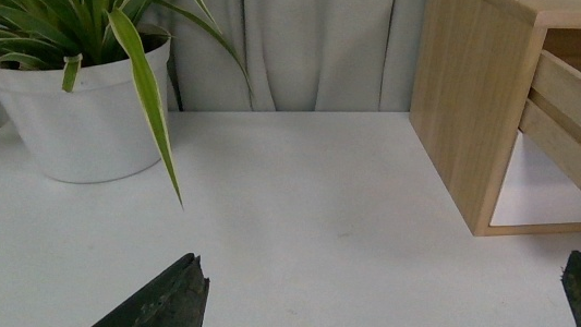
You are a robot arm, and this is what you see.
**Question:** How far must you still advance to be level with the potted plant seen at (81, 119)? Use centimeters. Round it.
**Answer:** 31 centimetres

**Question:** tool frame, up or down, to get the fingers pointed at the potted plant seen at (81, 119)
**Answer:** down

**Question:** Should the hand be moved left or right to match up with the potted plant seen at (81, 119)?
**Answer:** left

